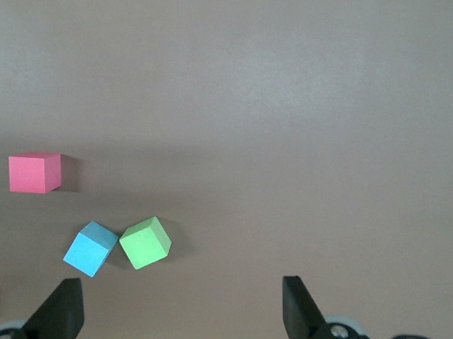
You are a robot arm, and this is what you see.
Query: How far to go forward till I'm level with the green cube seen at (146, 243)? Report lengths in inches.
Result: About 15.2 inches, forward only.
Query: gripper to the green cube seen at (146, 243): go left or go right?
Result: Left!
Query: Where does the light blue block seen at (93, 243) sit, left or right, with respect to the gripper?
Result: Looks like left.
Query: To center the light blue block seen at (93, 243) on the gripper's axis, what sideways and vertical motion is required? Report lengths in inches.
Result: The gripper should go 6.8 inches left and 5.1 inches down.
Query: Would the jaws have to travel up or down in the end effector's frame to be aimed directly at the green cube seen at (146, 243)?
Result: To aim directly at the green cube seen at (146, 243), the end effector must shift, in its own frame, down.
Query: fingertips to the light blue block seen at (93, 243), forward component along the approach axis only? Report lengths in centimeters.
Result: Still 39.0 centimeters.
